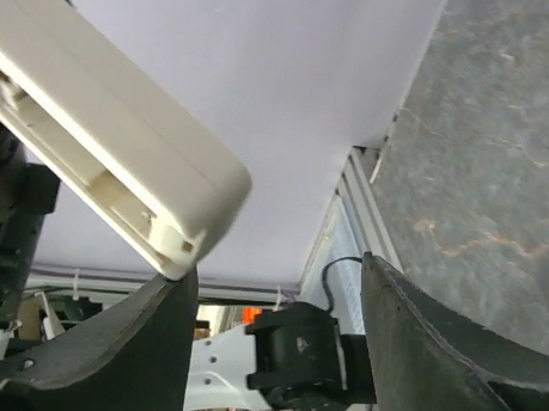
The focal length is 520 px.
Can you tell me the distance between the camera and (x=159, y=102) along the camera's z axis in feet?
0.340

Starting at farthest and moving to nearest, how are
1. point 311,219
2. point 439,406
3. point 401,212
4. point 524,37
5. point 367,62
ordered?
point 311,219 → point 367,62 → point 401,212 → point 524,37 → point 439,406

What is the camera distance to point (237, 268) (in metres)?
0.834

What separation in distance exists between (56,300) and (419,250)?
21.08 inches

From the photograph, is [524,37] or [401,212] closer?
[524,37]

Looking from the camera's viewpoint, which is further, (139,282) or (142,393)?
(139,282)

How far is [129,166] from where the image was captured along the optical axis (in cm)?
9.8

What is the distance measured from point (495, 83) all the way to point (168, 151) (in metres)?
0.377

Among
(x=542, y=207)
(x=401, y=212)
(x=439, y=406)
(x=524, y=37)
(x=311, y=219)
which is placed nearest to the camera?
(x=439, y=406)

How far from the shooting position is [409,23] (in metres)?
0.596

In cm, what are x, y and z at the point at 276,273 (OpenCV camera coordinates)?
(0.4, 11.1, 85.3)

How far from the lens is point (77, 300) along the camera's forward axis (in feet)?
2.515

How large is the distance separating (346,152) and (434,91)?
0.216 meters

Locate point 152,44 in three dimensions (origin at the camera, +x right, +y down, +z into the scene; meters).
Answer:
(-0.137, -0.180, 0.581)

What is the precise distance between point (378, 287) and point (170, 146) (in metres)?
0.059

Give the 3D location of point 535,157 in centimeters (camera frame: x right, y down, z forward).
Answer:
(18.2, -3.4, 35.6)

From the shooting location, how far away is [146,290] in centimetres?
11.4

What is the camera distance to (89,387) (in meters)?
0.067

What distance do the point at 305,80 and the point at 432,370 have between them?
1.907 ft

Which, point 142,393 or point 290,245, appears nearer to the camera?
point 142,393

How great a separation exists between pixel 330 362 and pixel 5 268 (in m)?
0.260

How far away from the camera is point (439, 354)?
0.255 feet

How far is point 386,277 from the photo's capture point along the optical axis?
0.119 meters
